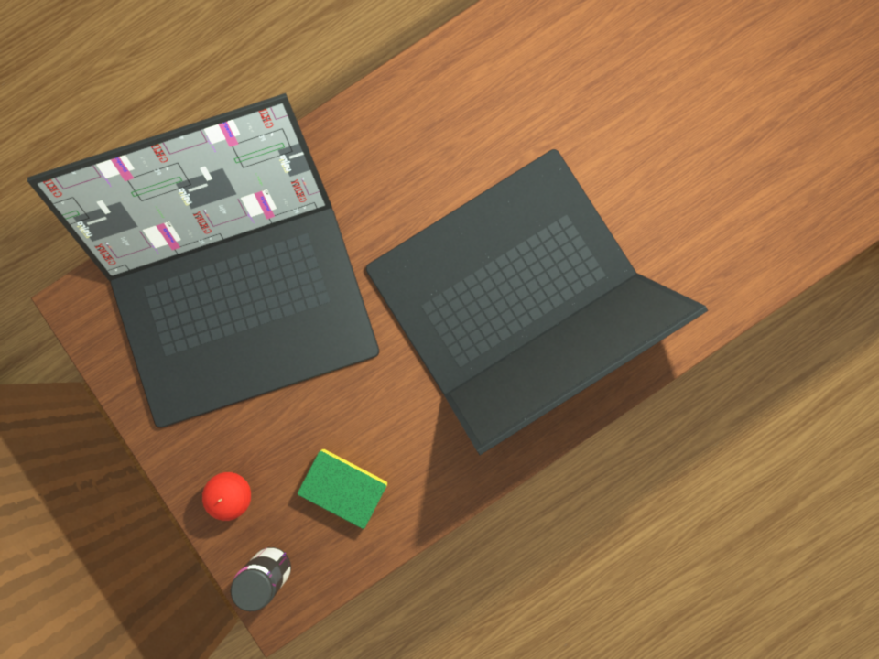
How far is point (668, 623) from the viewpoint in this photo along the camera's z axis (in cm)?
197.5

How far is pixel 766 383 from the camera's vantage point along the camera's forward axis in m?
2.002

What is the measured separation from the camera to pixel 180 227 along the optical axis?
1239mm

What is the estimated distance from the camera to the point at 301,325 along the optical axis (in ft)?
4.206

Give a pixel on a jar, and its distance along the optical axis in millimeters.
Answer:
(260, 579), 1133 millimeters

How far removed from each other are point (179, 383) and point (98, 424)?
31.06 inches

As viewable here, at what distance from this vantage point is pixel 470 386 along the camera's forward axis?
4.104ft

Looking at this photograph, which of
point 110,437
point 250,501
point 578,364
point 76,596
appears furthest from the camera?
point 110,437

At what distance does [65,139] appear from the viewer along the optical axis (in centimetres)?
203.2

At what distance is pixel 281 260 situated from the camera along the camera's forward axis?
1286 mm

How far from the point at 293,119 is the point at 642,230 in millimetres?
551

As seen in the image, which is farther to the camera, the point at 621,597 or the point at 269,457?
the point at 621,597

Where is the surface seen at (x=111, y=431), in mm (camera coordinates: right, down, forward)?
(-775, 241, 1989)

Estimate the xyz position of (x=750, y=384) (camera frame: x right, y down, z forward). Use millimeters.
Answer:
(739, 132, 2002)

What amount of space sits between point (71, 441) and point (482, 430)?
1.061 m

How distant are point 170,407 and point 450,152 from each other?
22.83 inches

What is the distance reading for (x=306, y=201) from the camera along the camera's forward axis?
1266 mm

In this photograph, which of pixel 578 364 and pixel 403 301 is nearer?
pixel 578 364
